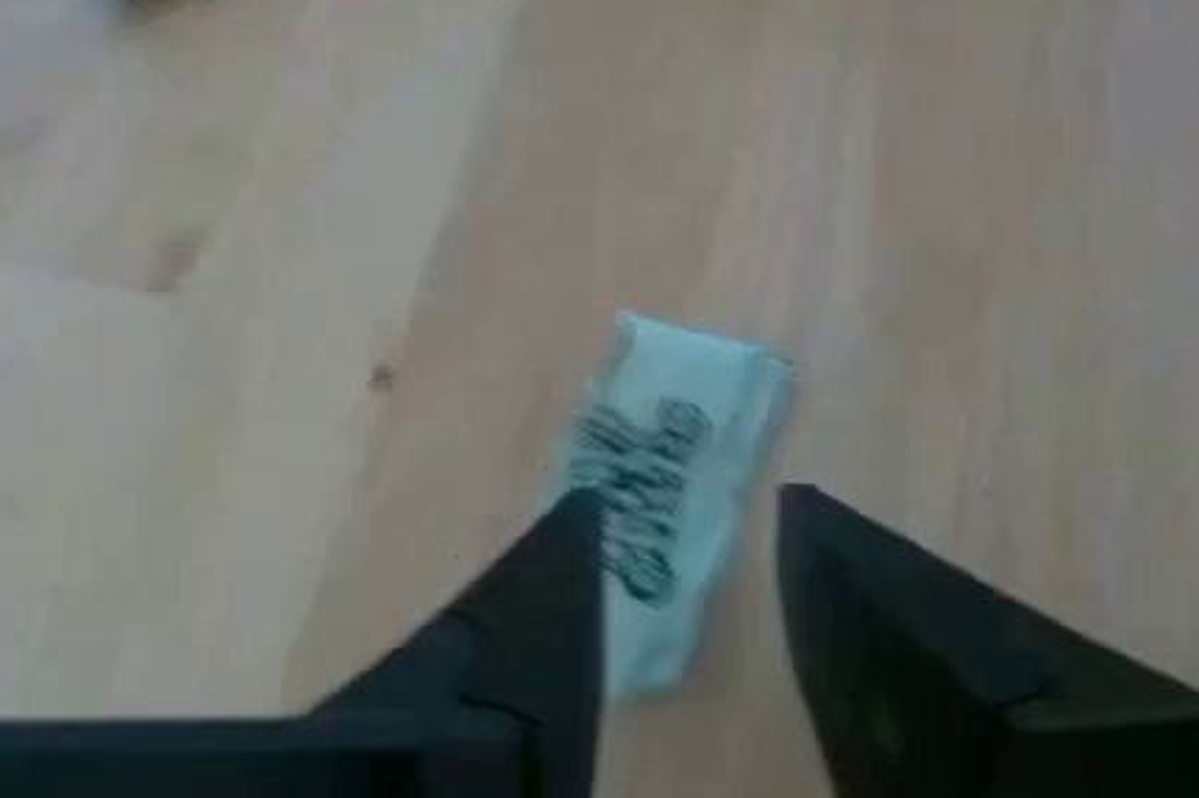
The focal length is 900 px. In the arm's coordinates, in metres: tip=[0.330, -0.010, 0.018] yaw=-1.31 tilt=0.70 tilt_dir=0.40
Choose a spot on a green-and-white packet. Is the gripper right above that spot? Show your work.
Green-and-white packet: pixel (663, 440)
Going straight down, the gripper lands at: (691, 548)
Error right in the image ~ -0.004 m
Error up in the image ~ 0.017 m
Image right, in the arm's axes = (cos(yaw), sin(yaw)) = (cos(-1.31), sin(-1.31)) = (0.258, -0.966)
Image up, in the arm's axes = (-sin(yaw), cos(yaw)) = (0.966, 0.258)
Move = error right * image right + error up * image up = -0.004 * (0.258, -0.966) + 0.017 * (0.966, 0.258) = (0.015, 0.008) m
Target = tip + move = (0.330, -0.010) + (0.015, 0.008) = (0.345, -0.002) m
Distance to move = sqrt(0.015**2 + 0.008**2) = 0.017 m
Lined up (within 0.02 m)? 0.017 < 0.02, so yes
